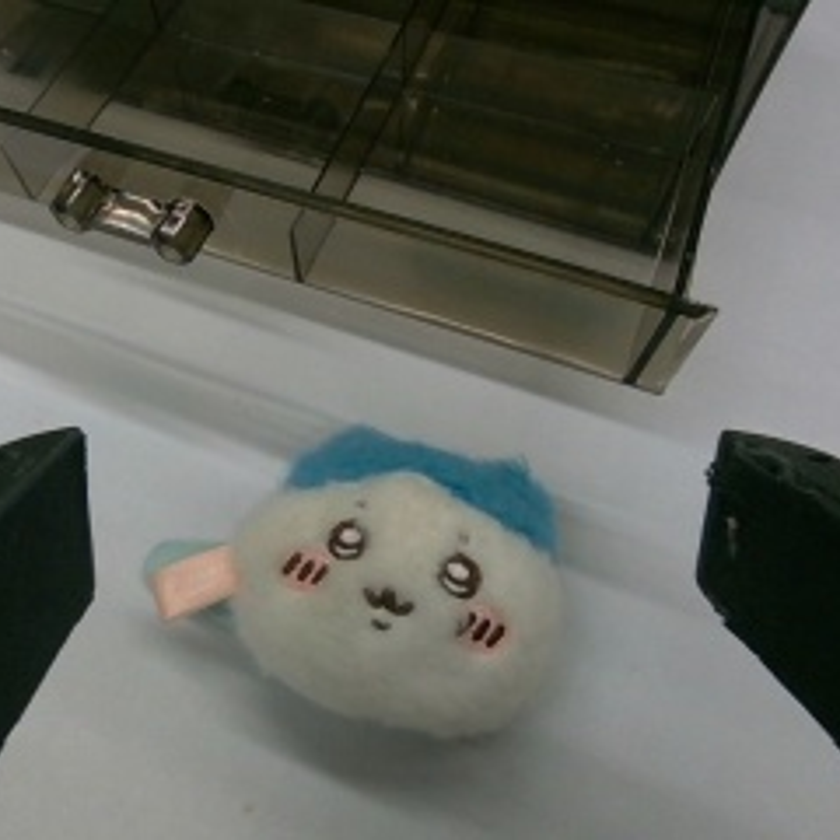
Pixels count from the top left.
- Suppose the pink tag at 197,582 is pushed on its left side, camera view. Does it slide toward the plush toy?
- Yes.
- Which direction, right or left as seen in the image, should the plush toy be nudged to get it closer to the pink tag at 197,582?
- Left.
